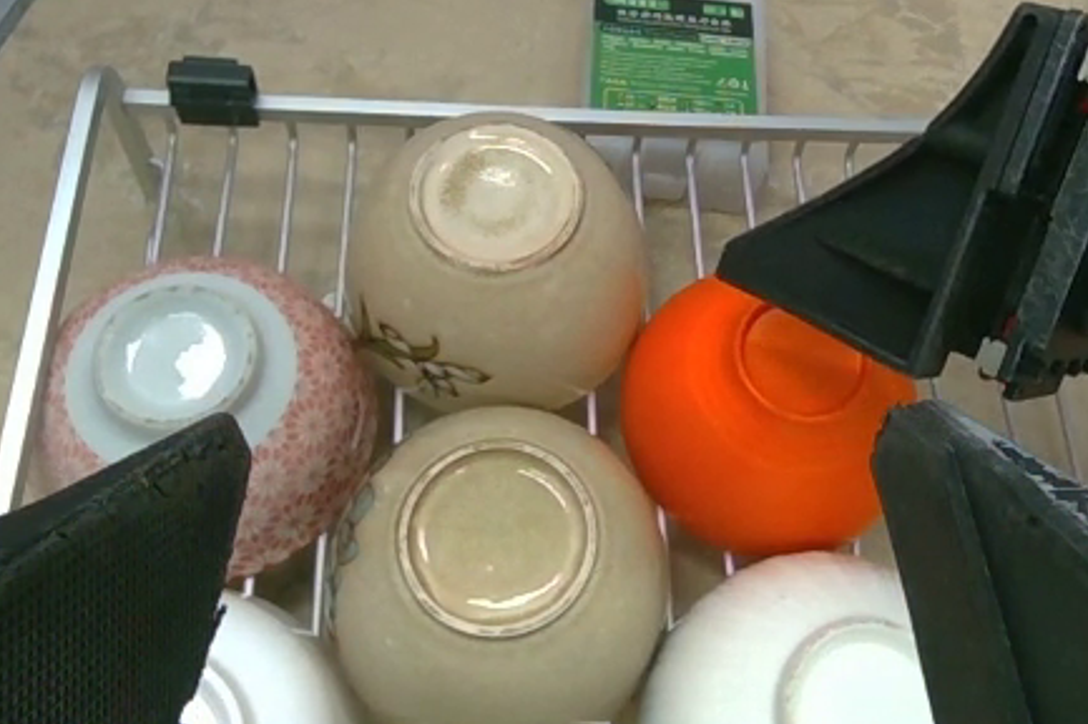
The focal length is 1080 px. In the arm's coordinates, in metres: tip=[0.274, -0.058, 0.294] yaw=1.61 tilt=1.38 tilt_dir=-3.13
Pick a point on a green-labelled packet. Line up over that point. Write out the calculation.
Green-labelled packet: pixel (674, 46)
Going straight down, the gripper lands at: (512, 664)
Error right in the image ~ 0.060 m
Error up in the image ~ 0.275 m
Image right, in the arm's axes = (cos(yaw), sin(yaw)) = (cos(1.61), sin(1.61)) = (-0.039, 0.999)
Image up, in the arm's axes = (-sin(yaw), cos(yaw)) = (-0.999, -0.039)
Move = error right * image right + error up * image up = 0.060 * (-0.039, 0.999) + 0.275 * (-0.999, -0.039) = (-0.277, 0.049) m
Target = tip + move = (0.274, -0.058) + (-0.277, 0.049) = (-0.003, -0.009) m
Length of the move = sqrt((-0.277)**2 + 0.049**2) = 0.281 m
Lined up to begin with (within 0.02 m)? 0.281 >= 0.02, so no
